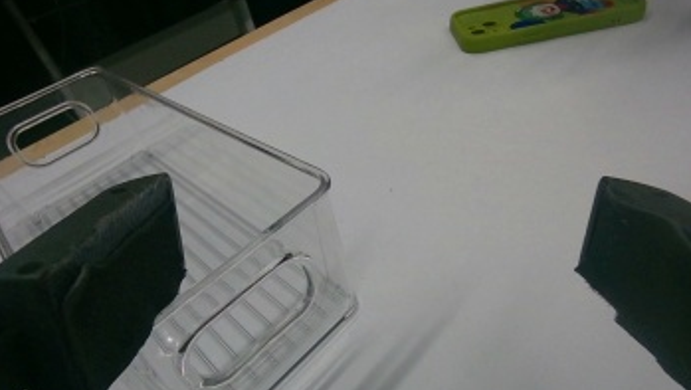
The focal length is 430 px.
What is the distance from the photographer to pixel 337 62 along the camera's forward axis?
41.8 cm

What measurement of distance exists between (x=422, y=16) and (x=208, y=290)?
42.0cm

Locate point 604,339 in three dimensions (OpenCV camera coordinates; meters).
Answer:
(0.101, 0.056, 0.162)

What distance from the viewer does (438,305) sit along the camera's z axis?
18.9cm

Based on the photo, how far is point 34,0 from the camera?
1.436 m

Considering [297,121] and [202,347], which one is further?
[297,121]

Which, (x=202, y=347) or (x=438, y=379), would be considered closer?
(x=438, y=379)

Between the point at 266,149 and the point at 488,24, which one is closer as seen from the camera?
the point at 266,149

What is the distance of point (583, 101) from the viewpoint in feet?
0.940

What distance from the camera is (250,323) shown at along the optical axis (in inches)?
7.78

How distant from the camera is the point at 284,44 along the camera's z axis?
48.7 centimetres

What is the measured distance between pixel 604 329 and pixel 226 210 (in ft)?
0.693

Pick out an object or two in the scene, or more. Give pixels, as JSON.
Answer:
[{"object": "clear ribbed plastic tray", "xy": [230, 270]}]

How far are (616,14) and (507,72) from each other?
11.2 centimetres

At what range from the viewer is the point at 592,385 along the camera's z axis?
151 millimetres

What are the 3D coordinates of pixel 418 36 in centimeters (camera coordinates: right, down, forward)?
(7.2, -15.5, 42.6)

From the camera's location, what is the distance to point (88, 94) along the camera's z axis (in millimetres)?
308

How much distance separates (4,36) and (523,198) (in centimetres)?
169.8
